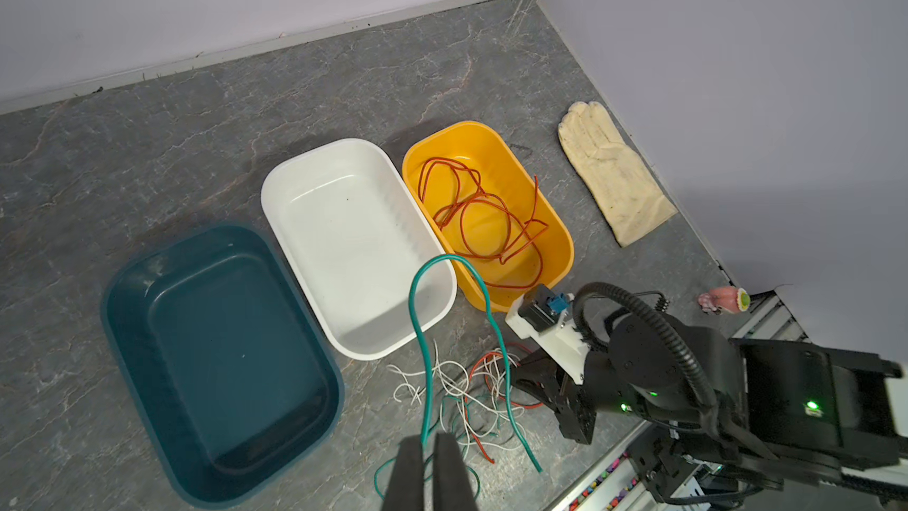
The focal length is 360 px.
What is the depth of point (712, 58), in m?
0.56
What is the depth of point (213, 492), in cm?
33.6
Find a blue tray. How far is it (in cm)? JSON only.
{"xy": [218, 343], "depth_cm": 40.5}
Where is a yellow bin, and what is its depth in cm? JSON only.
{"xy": [468, 142], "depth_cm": 53.1}
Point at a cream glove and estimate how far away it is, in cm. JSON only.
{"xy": [631, 199], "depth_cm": 60.9}
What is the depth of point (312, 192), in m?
0.48
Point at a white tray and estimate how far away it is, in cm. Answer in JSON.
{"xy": [356, 237], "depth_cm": 48.1}
